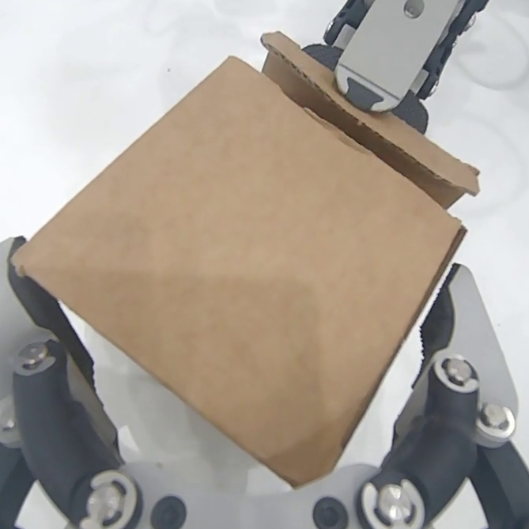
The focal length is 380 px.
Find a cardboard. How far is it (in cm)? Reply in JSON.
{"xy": [265, 247], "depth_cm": 9.6}
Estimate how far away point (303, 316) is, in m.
0.094
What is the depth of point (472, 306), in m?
0.102
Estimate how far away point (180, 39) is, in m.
0.209
